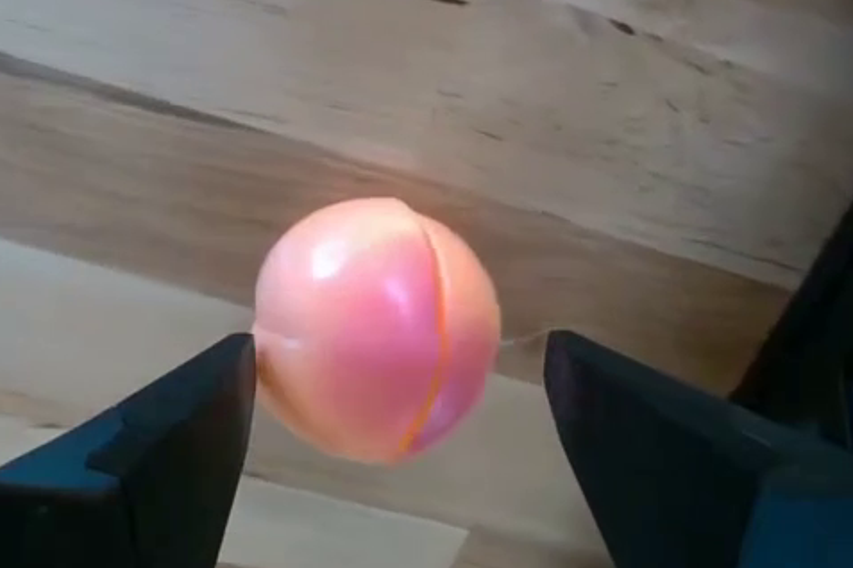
alignment offset from the gripper's centerline to the pink peach: left 0.6 centimetres, up 0.8 centimetres
